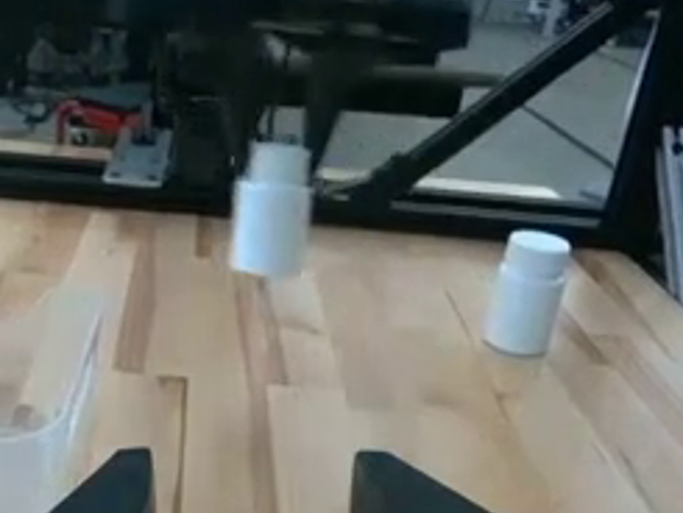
What's the length of the vector from the spot at pixel (121, 266) to the spot at pixel (439, 149), in centimeters?
27.8 cm.
Say whether the spot at pixel (391, 255) sits closer to the lens than the spot at pixel (545, 316) does. Yes or no?
No.
In terms of distance to the camera, which is greater: the spot at pixel (676, 282) or the spot at pixel (18, 232)?
The spot at pixel (676, 282).
closer to camera: the spot at pixel (121, 266) or the spot at pixel (439, 149)?
The spot at pixel (121, 266).
Need depth of the spot at pixel (132, 216) from the camera. In centimeters, please.
67.9 cm.
